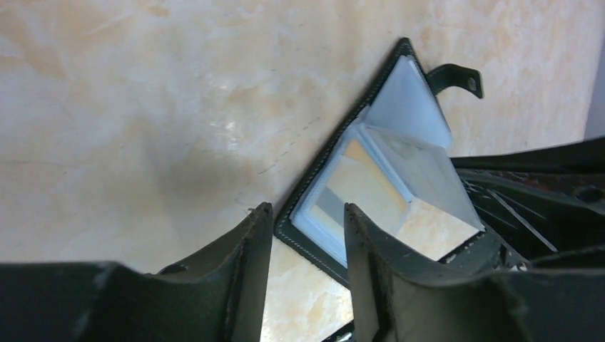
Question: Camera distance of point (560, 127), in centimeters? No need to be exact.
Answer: 47cm

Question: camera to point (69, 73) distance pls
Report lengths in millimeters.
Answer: 108mm

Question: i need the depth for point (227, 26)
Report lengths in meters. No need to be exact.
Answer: 0.14m

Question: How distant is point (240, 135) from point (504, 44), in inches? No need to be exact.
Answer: 12in

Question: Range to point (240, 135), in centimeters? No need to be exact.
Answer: 15cm

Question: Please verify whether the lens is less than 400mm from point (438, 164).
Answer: Yes

